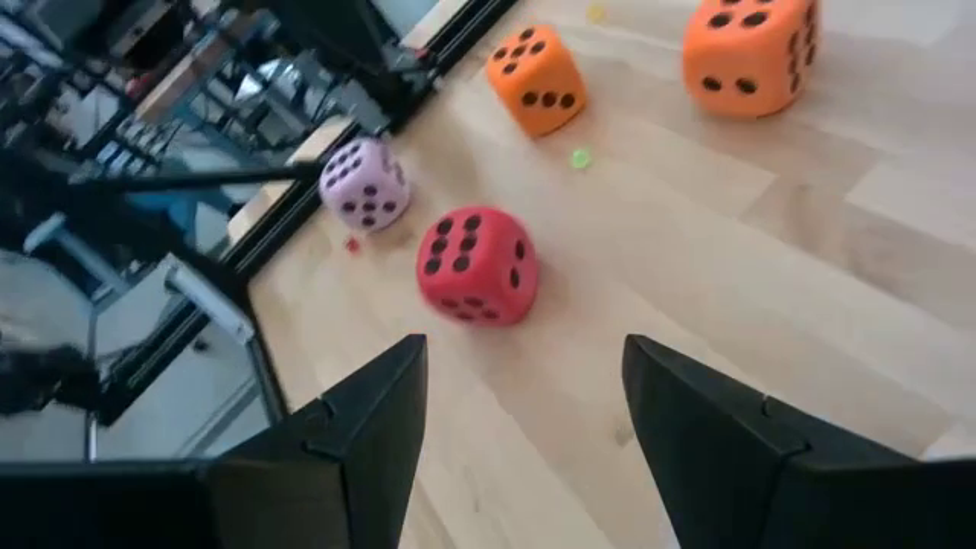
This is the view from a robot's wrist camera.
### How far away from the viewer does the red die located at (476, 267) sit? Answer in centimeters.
Maybe 38.6cm.

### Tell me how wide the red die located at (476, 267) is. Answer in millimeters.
107mm, roughly.

